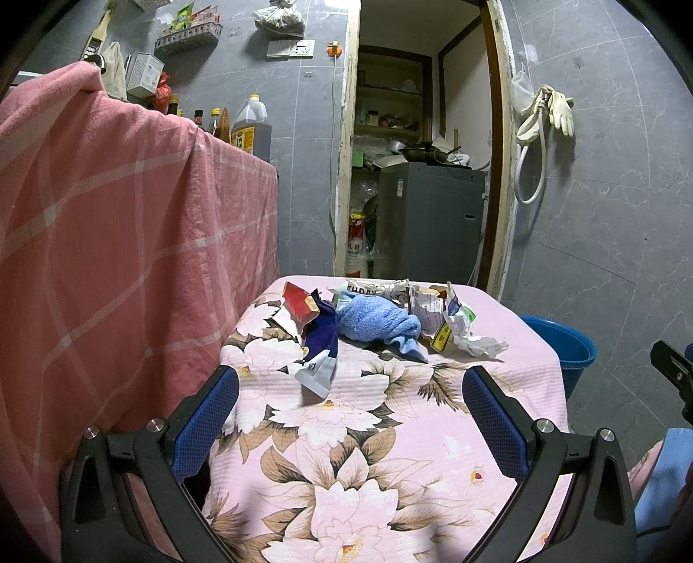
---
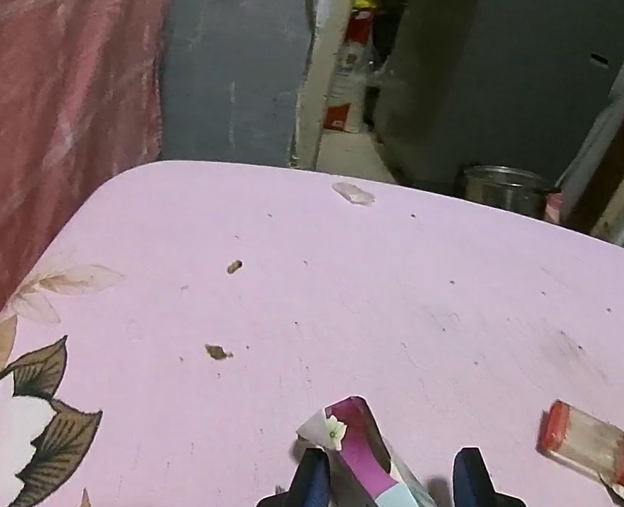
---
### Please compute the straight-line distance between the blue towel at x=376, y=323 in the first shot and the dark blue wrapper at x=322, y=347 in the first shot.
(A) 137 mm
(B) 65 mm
(B) 65 mm

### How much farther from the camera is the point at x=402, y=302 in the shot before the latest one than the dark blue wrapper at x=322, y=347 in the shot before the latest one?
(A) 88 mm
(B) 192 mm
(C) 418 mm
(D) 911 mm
(A) 88 mm

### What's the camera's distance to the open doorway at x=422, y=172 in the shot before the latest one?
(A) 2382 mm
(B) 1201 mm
(B) 1201 mm

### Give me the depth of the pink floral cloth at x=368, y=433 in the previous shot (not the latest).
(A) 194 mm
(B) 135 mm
(A) 194 mm

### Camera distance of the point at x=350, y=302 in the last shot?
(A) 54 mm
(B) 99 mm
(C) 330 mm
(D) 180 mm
(D) 180 mm

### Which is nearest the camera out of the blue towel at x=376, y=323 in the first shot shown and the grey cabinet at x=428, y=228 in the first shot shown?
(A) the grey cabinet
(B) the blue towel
(B) the blue towel

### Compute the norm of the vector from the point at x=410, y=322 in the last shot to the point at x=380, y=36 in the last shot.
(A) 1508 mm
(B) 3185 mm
(A) 1508 mm

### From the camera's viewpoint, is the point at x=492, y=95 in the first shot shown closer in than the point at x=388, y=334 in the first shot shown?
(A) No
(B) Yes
(A) No

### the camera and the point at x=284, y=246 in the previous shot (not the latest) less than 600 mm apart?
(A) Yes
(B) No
(B) No

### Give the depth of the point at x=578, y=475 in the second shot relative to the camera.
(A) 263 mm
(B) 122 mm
(B) 122 mm

